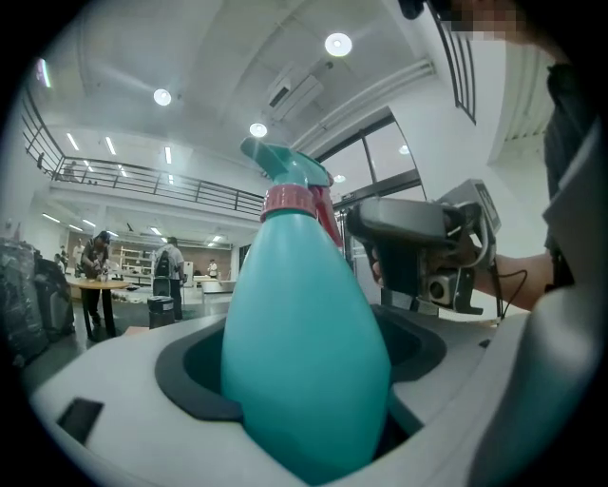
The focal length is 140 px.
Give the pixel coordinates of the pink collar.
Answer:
[288, 202]

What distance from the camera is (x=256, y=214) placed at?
4.31 m

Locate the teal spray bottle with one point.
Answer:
(305, 341)
